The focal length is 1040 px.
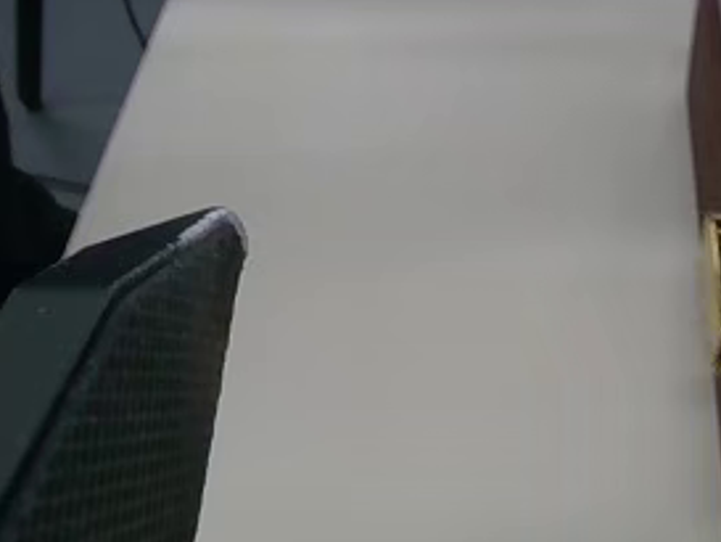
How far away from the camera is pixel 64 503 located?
68 mm

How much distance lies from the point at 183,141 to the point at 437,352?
0.117 metres

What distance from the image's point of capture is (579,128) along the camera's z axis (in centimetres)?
31.1

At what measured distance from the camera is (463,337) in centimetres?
27.1

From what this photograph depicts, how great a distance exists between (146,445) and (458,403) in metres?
0.183

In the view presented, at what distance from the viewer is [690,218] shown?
28.4 cm

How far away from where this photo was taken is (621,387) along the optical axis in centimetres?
25.4

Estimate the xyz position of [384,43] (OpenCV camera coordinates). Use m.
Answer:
(0.008, -0.077, 0.350)

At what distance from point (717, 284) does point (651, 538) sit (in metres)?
0.060

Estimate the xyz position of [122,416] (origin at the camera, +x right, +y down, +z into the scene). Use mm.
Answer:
(-16, 10, 76)

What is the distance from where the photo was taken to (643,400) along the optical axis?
25.1cm

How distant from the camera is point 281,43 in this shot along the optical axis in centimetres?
35.8

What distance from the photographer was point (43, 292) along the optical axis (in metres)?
0.079

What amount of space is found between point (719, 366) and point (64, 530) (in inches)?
6.80

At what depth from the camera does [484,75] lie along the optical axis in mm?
333

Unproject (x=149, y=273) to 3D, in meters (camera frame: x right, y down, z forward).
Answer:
(-0.016, 0.000, 0.082)
